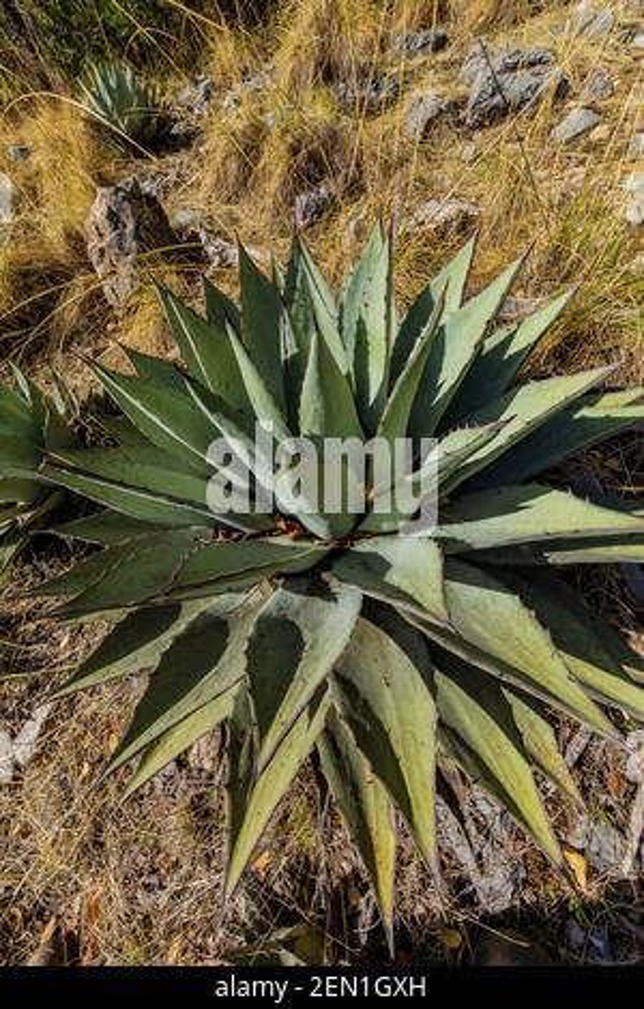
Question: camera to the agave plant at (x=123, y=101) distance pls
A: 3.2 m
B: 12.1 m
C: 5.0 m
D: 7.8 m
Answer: A: 3.2 m

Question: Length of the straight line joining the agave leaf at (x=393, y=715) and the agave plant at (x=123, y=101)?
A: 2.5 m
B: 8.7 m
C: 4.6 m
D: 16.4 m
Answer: A: 2.5 m

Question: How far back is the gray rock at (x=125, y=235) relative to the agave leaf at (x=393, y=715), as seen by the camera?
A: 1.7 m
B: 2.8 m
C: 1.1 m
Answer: C: 1.1 m

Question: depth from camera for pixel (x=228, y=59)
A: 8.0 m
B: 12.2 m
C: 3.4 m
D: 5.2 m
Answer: C: 3.4 m

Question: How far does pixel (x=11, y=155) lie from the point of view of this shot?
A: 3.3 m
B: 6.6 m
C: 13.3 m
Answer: A: 3.3 m

